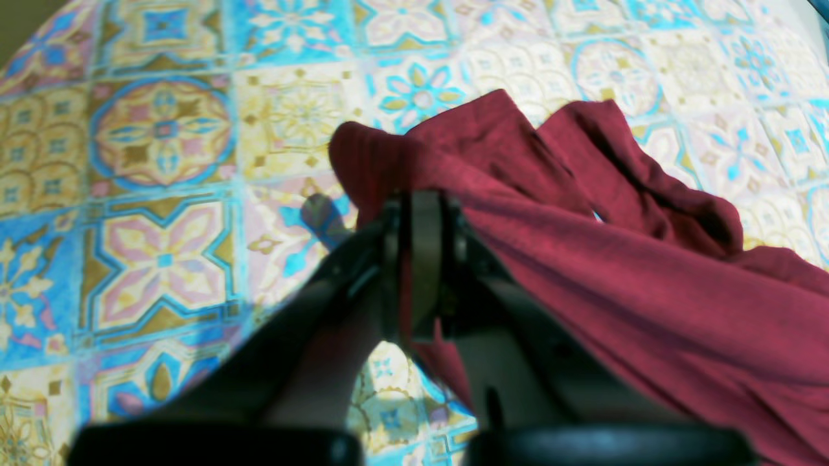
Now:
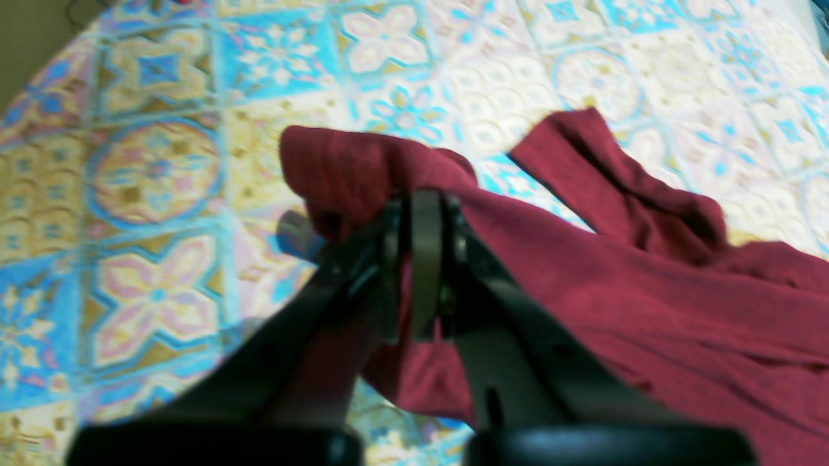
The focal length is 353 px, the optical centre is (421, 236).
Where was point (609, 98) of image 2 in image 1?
[627, 92]
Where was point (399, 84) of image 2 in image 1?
[417, 61]
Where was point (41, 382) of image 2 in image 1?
[36, 343]
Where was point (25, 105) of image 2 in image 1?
[28, 56]
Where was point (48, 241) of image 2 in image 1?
[49, 196]
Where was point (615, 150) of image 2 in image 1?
[632, 145]
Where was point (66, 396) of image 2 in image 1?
[63, 359]
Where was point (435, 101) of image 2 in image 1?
[453, 81]
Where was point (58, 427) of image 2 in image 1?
[52, 391]
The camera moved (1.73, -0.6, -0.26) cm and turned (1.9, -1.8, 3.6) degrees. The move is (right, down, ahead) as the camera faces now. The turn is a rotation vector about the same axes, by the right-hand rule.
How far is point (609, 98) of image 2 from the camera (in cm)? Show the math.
Match in image 1: (627, 92)
Lens distortion: small
Without the rotation = (627, 92) rotated by (-1.9, 1.8, -3.6) degrees = (630, 90)
Disparity in x = 630 - 609 = 21 px
Pixels from centre = 630 - 421 = 209 px
Depth = (focal length * move right - pixels from centre * move ahead) / disparity = (353 * 1.73 - 209 * (-0.26)) / 21 = (610.69 - (-54.34)) / 21 = 665.03 / 21 = 31.7 cm
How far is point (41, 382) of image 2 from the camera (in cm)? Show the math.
Match in image 1: (36, 343)
Lens distortion: too large to triangulate
Depth by eye ≈ 19.9 cm
